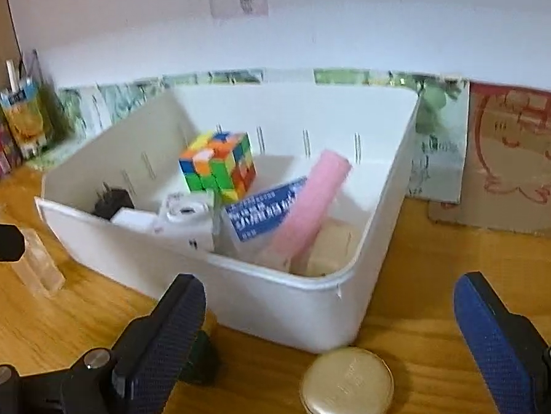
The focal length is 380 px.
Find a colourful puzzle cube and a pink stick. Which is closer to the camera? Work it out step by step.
Colourful puzzle cube: at (219, 166), depth ≈ 34.1 cm
Pink stick: at (313, 209), depth ≈ 26.5 cm
Comparison: 26.5 < 34.1
Answer: pink stick
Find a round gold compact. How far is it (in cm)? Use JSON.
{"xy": [347, 388], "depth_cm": 18.2}
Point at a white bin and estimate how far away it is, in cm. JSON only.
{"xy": [264, 296], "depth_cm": 18.8}
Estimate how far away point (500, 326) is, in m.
0.081
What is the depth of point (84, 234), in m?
0.245
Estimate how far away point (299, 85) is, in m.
0.384
